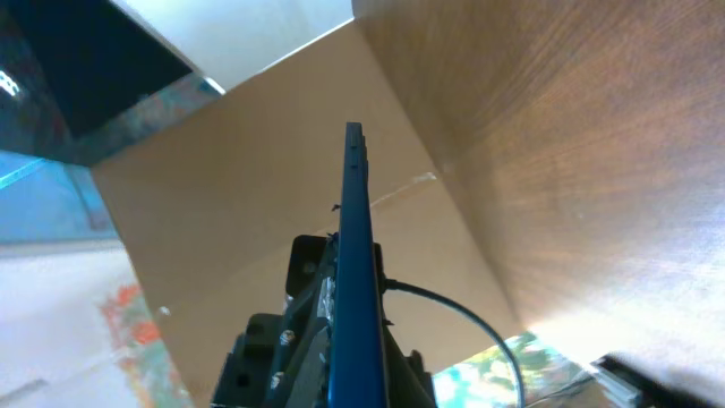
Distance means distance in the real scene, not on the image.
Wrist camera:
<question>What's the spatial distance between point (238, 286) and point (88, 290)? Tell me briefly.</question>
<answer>As the crow flies, point (238, 286) to point (88, 290) is 46 cm.</answer>
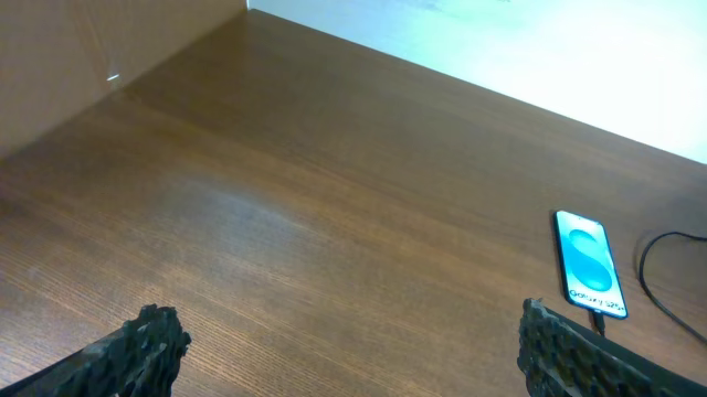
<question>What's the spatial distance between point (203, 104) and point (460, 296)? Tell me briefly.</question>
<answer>As the crow flies, point (203, 104) to point (460, 296) is 47 cm.</answer>
